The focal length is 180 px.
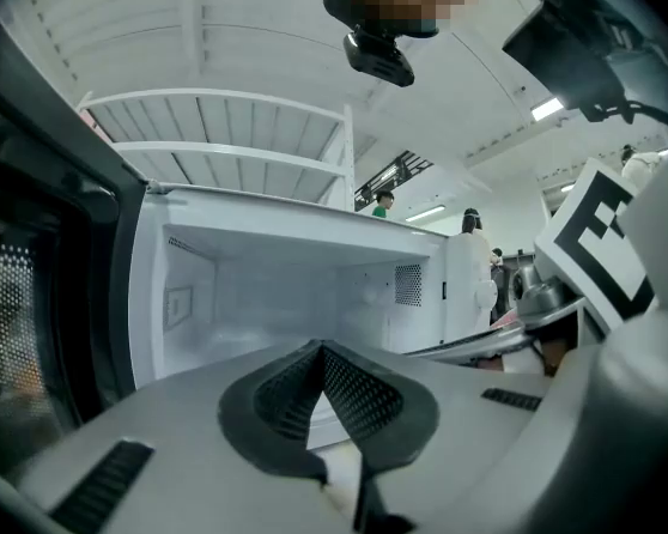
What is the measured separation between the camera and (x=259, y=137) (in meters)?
1.062

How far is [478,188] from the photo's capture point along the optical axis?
3006 mm

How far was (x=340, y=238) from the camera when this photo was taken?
158 millimetres

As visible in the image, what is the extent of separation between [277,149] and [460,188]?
13.166 feet

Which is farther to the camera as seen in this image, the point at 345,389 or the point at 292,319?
the point at 292,319

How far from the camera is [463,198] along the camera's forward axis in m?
3.583

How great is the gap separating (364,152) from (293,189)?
3.256 m

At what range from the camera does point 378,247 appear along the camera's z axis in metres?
0.177

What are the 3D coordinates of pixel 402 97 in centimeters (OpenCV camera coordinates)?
(81.9, -188.4, 149.0)

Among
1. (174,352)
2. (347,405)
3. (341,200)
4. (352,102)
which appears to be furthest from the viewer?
(352,102)

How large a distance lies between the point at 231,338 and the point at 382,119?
2.547 meters

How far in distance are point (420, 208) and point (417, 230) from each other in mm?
4929

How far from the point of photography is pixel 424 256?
21.4cm

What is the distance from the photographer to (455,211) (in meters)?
3.777

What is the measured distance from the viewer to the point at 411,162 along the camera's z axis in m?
3.586

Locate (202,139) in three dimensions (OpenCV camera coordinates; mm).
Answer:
(-994, -971, 981)

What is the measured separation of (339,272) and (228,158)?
0.840 meters

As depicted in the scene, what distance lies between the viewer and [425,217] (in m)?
4.435

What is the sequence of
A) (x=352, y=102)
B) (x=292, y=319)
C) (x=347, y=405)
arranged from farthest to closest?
(x=352, y=102) → (x=292, y=319) → (x=347, y=405)

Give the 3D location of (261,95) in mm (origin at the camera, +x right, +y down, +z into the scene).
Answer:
(-401, -985, 726)

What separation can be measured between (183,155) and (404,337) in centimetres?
115.4

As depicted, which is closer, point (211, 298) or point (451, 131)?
point (211, 298)

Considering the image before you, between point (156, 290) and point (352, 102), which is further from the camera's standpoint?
point (352, 102)
